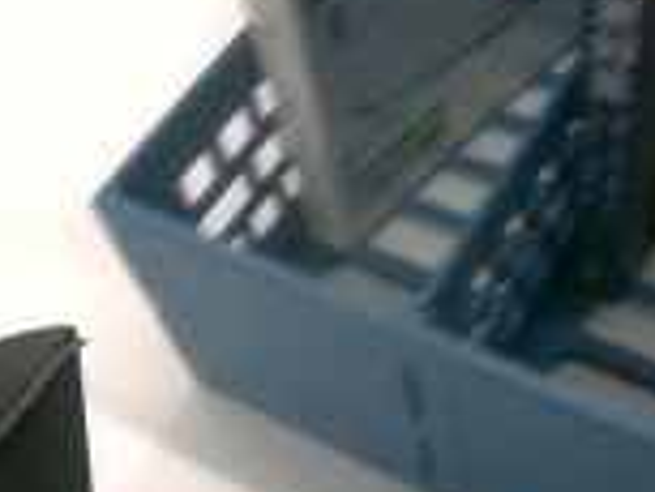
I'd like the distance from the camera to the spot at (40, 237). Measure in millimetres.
336 mm.

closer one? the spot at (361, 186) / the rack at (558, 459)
The rack at (558, 459).

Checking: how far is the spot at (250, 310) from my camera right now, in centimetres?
22 cm.

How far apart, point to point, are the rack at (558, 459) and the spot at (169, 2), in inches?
11 in.

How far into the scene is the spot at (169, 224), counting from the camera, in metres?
0.21 m.

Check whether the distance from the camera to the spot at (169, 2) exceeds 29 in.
Nope.

